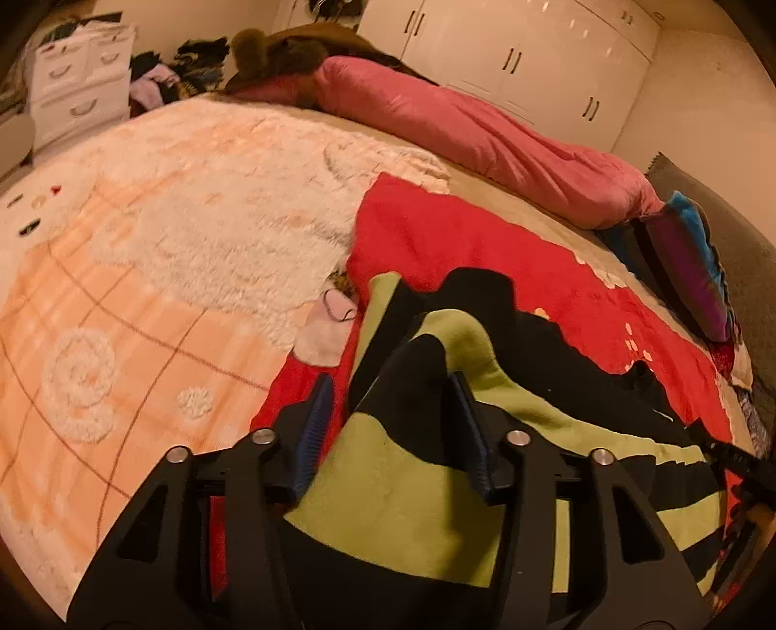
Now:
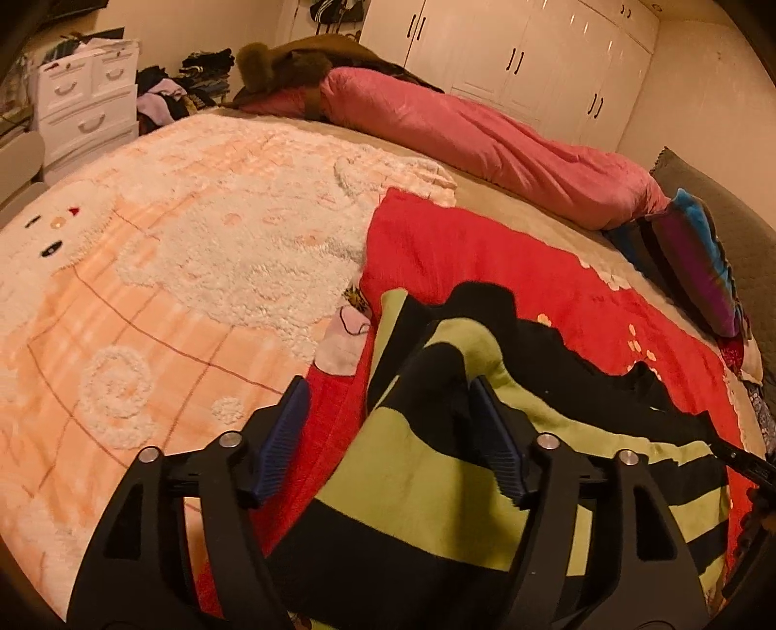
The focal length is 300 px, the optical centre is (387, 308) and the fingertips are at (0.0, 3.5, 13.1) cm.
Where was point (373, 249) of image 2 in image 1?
[362, 231]
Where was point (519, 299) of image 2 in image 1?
[517, 290]
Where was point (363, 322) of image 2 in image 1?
[350, 307]
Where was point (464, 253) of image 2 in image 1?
[459, 241]
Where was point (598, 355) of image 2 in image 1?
[597, 353]
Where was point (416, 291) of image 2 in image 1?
[409, 275]
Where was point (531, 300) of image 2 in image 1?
[528, 294]
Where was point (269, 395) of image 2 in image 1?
[242, 387]
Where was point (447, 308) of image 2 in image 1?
[439, 296]
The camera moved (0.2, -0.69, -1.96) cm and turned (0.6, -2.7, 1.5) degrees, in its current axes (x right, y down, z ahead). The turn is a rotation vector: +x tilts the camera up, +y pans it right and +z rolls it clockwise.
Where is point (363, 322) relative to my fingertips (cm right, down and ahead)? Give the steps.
Same point in image 1: (350, 307)
Lens distortion: small
With the camera's turn undone = (350, 307) rotated by (-0.6, 2.7, -1.5) degrees = (364, 311)
Shift in y = 311 - 322 = -11 px
Pixels from centre = 311 - 308 = 3 px
Depth = (focal length * move down - pixels from centre * move ahead) / shift = (300 * (-0.69) - 3 * (-1.96)) / (-11) = (-207 - (-5.88)) / (-11) = -201.12 / (-11) = 18.3 cm
Right of the camera = (x - centre x) * depth / focal length = (363 - 387) * 18.3 / 300 = -1.5 cm
Down from the camera = (y - centre y) * depth / focal length = (322 - 308) * 18.3 / 300 = 0.9 cm
From the fingertips = (right, down, depth) - fingertips = (-1.5, 0.9, 18.3) - (0.0, 3.5, 13.1) = (-1.5, -2.6, 5.2) cm
Is that point where the fingertips would close? no
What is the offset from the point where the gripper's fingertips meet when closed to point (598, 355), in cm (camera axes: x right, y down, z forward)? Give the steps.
Same point in image 1: (597, 353)
Lens distortion: large, but it has little effect on this depth
With the camera's turn undone = (597, 353) rotated by (-0.6, 2.7, -1.5) degrees = (620, 352)
Shift in x = 620 - 598 = 22 px
Pixels from centre = 620 - 387 = 233 px
Depth = (focal length * move right - pixels from centre * move ahead) / shift = (300 * 0.2 - 233 * (-1.96)) / 22 = (60 - (-456.68)) / 22 = 516.68 / 22 = 23.5 cm
Right of the camera ≈ 20.4 cm
Down from the camera ≈ 4.5 cm
From the fingertips = (right, down, depth) - fingertips = (20.4, 4.5, 23.5) - (0.0, 3.5, 13.1) = (20.4, 1.0, 10.4) cm
Is that point where the fingertips would close? no
